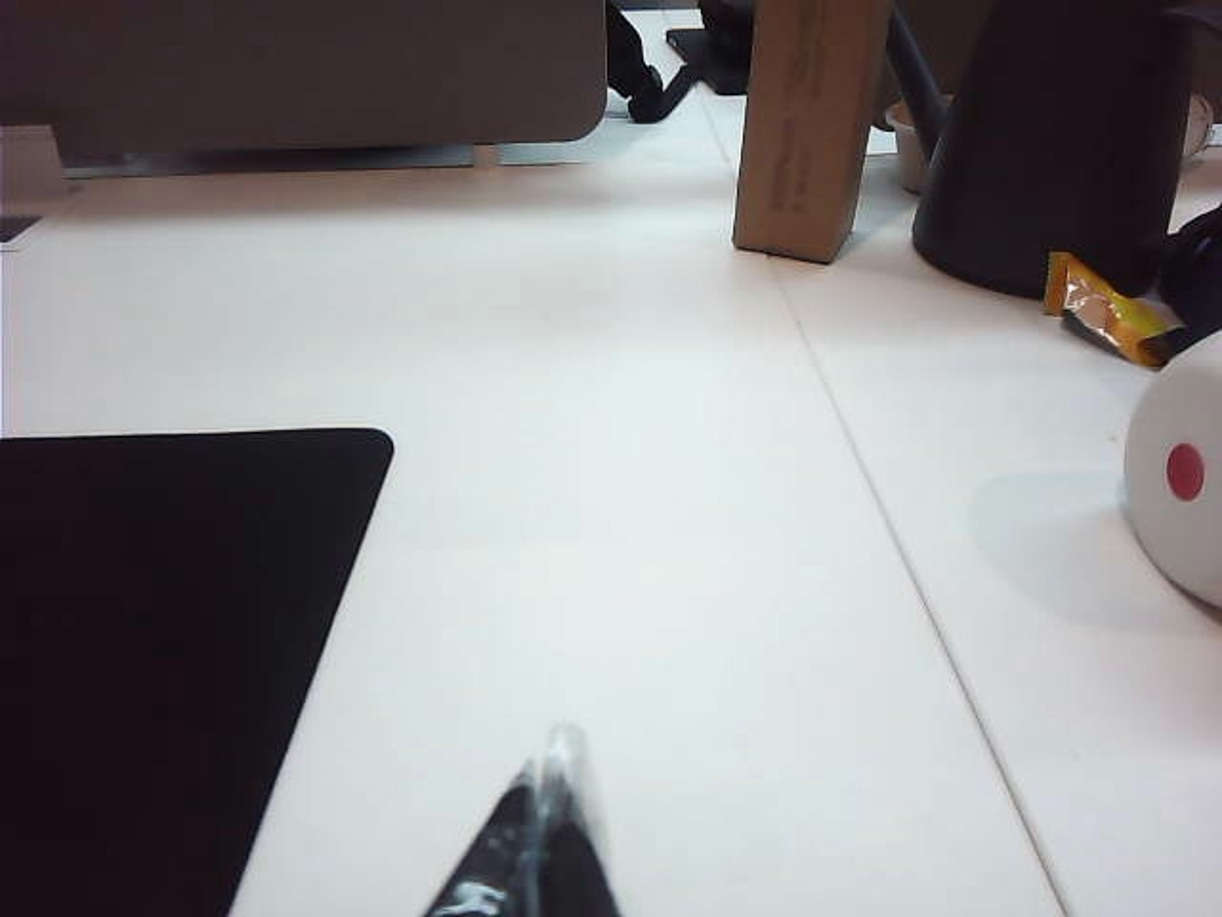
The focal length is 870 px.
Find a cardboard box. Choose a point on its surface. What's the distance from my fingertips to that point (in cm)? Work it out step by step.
Where the fingertips would meet: pixel (540, 794), depth ≈ 9.6 cm
Cardboard box: pixel (814, 121), depth ≈ 51.1 cm
Ahead = object depth − fingertip depth = 51.1 − 9.6 = 41.5 cm
Right of the fingertips ≈ 12.2 cm
Down from the fingertips ≈ -23.3 cm
Straight-line distance = √(ahead² + right² + down²) = √(41.5² + 12.2² + (-23.3)²) = 49.1 cm
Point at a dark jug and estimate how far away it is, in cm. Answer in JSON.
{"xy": [1058, 144], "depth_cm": 46.5}
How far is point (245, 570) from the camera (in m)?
0.32
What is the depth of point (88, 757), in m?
0.25
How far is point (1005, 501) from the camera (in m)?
0.35
